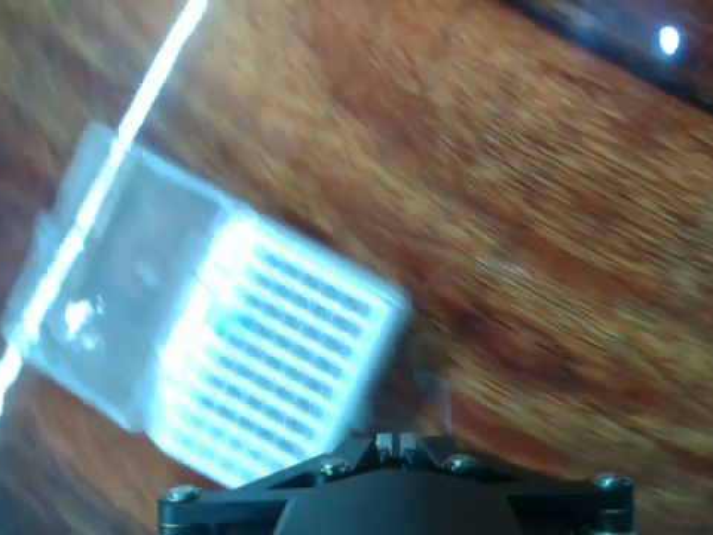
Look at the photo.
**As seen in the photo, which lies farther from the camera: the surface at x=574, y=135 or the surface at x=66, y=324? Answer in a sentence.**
From the camera's viewpoint, the farther of the surface at x=574, y=135 and the surface at x=66, y=324 is the surface at x=66, y=324.

